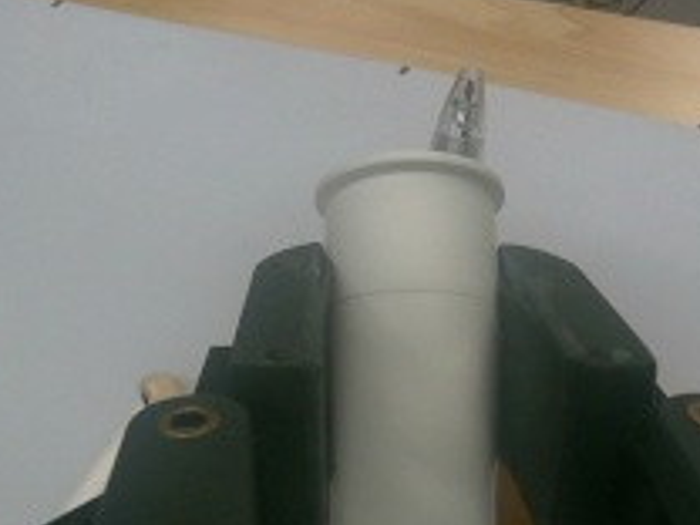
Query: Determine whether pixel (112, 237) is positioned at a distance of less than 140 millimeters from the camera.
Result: no
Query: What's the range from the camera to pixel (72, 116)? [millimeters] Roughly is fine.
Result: 340 millimeters
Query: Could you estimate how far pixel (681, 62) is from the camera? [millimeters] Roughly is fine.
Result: 361 millimeters
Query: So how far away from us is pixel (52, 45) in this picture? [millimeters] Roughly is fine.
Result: 378 millimeters
